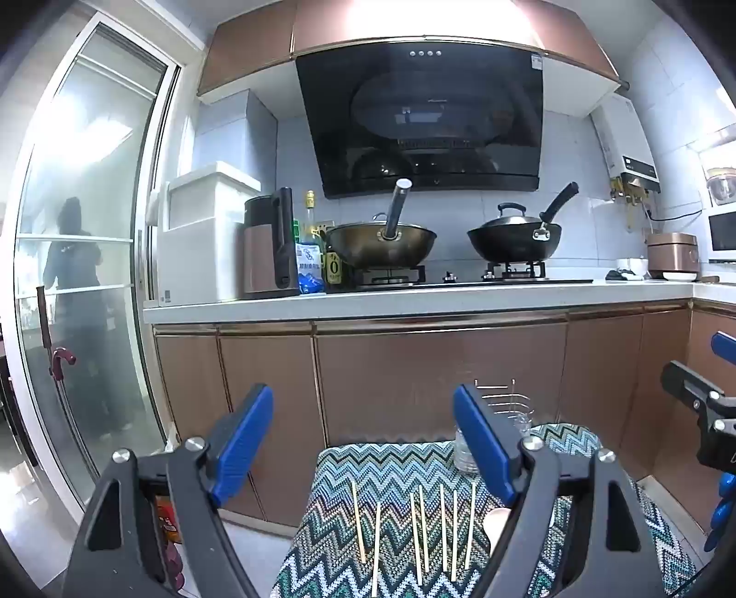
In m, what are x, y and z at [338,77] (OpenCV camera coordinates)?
(-0.086, -0.764, 0.692)

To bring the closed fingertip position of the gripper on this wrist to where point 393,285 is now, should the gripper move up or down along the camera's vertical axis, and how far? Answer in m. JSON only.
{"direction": "up", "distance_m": 0.095}

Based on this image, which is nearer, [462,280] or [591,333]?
[591,333]

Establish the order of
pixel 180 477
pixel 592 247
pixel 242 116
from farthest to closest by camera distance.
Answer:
pixel 592 247 > pixel 242 116 > pixel 180 477

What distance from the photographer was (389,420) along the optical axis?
59.5 cm

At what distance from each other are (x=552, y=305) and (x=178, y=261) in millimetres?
914

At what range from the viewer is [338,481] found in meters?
0.454

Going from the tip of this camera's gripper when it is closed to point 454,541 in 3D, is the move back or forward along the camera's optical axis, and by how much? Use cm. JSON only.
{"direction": "forward", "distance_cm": 15.6}

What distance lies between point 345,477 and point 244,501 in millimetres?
528

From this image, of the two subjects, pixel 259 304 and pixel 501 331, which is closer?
pixel 501 331

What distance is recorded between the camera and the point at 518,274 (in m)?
0.790

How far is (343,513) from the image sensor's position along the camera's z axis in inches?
14.84

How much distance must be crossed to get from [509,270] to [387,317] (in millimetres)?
507

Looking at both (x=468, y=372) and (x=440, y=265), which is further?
(x=440, y=265)

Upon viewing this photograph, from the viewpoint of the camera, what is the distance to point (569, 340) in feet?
1.691

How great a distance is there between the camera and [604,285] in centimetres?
47.6

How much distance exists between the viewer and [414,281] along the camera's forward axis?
86.1cm

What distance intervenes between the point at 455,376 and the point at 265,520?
785 millimetres

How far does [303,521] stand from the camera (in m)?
0.347

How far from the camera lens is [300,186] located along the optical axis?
114.2 centimetres

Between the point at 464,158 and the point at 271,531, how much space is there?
4.990 ft

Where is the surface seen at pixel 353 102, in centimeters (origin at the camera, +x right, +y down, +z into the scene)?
(-3.7, -69.4, 76.1)

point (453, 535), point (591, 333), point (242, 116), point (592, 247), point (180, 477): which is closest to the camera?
point (180, 477)

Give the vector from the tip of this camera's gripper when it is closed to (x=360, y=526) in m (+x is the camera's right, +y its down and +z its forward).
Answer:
(-0.006, 0.303, 0.214)

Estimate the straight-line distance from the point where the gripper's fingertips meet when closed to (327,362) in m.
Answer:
0.480

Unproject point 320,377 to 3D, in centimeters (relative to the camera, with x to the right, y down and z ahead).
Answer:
(-9.6, 15.0, 60.4)

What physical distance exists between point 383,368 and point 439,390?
0.129 metres
